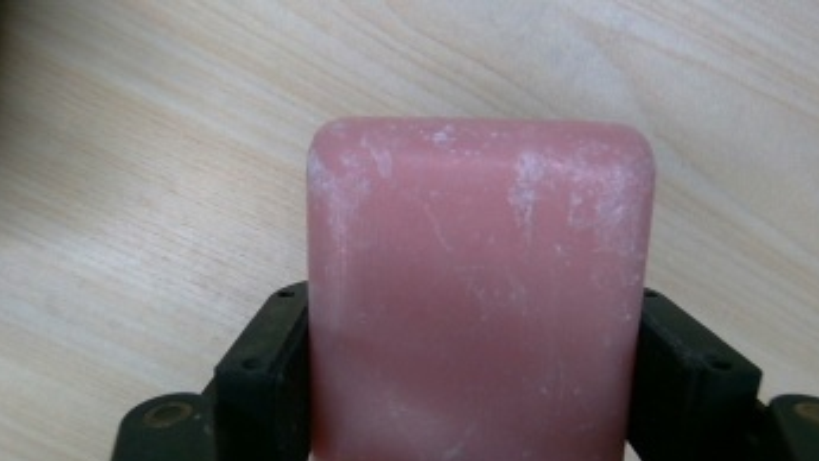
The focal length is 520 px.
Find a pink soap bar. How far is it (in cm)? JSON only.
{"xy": [478, 217], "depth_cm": 7.3}
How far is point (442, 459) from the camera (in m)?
0.08
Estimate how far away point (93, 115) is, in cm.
14.9
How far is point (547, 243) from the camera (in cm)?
7.3
